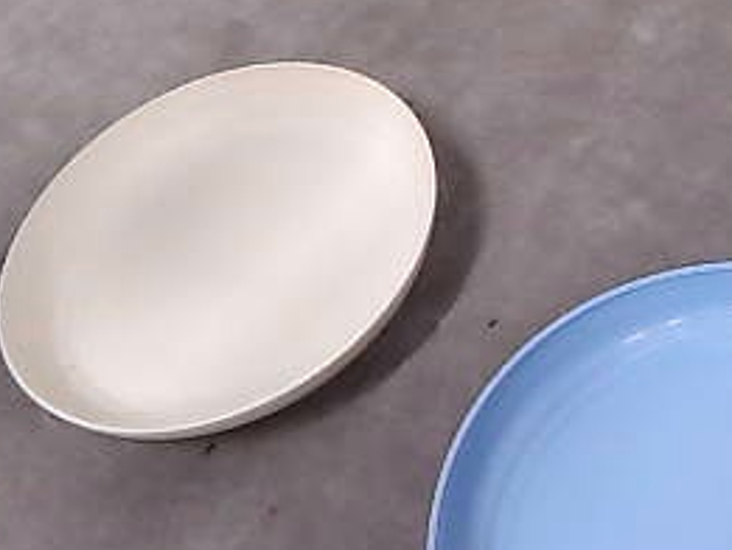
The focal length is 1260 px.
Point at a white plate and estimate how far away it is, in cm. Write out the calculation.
Location: (228, 239)
Edge pixels: (18, 377), (420, 126)
Apparent size = sqrt((420 - 18)^2 + (377 - 126)^2) = 474 px
Actual size: about 19.7 cm
Distance from the camera = focal length * actual size / apparent size = 1260 * 19.7 / 474 = 52.4 cm
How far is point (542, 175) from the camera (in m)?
0.544
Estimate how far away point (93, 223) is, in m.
0.587
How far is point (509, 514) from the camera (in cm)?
42.8
